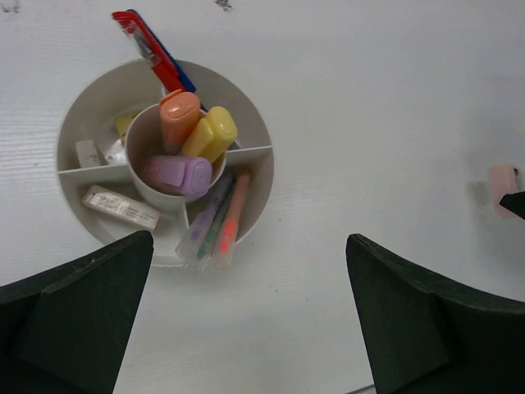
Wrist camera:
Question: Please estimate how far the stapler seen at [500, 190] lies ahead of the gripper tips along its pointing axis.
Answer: Approximately 0.165 meters.

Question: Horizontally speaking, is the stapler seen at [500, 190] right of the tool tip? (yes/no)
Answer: Yes

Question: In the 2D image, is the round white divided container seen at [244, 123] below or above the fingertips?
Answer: Above.

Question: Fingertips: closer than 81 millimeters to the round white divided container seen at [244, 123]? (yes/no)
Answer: No

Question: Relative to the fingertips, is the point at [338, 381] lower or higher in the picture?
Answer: Lower.

